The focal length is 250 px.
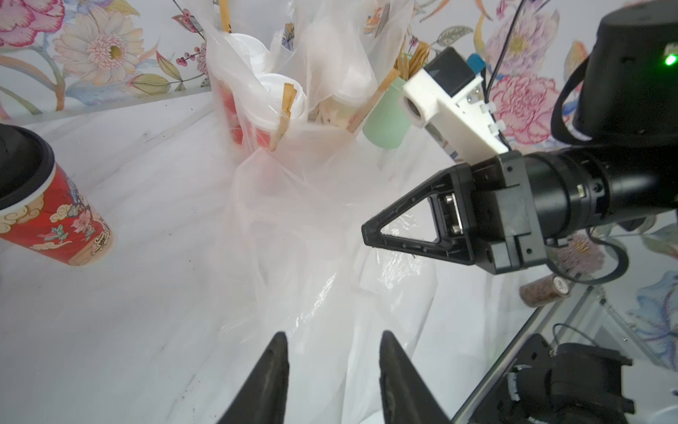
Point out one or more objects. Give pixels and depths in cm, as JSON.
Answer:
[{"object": "red black-lidded cup", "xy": [46, 218], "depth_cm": 24.2}]

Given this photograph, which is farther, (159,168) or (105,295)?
(159,168)

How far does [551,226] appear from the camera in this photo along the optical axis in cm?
16.0

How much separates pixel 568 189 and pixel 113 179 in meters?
0.56

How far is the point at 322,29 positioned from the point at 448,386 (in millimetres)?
500

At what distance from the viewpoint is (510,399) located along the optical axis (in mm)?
384

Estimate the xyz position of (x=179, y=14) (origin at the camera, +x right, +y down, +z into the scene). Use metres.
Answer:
(-0.296, -0.343, 0.448)

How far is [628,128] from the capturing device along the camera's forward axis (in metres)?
0.14

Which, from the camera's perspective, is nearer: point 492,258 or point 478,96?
point 492,258

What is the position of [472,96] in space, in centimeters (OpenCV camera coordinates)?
(9.4, -7.6, 17.6)

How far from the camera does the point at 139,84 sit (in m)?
0.49

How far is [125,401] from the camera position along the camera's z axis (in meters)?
0.29

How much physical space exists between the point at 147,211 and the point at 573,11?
77.1cm

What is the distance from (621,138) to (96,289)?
1.741 ft

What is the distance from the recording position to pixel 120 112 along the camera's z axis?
0.46 m

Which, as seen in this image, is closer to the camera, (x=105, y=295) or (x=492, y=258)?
(x=492, y=258)

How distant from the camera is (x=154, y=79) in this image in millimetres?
500

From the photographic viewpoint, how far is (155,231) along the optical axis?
377 mm
